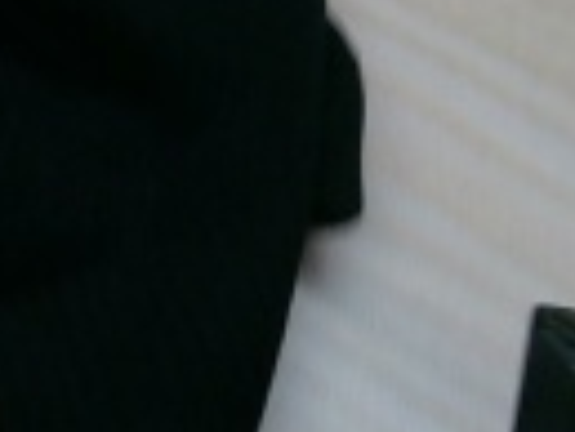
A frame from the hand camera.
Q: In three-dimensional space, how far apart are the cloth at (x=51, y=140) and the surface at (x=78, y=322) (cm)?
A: around 4 cm
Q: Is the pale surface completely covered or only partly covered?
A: The pale surface is only partly covered.
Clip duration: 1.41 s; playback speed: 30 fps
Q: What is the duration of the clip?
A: The clip lasts 1.41 s.
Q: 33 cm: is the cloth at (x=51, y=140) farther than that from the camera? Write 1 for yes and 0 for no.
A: 0
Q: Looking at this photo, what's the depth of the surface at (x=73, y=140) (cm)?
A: around 18 cm
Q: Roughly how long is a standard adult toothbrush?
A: A standard adult toothbrush is roughly 19 centimetres long.
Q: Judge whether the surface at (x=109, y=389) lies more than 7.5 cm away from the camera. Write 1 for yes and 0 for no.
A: 1
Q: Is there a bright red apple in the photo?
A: No, there is no bright red apple in view.
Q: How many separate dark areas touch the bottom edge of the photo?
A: Two dark areas
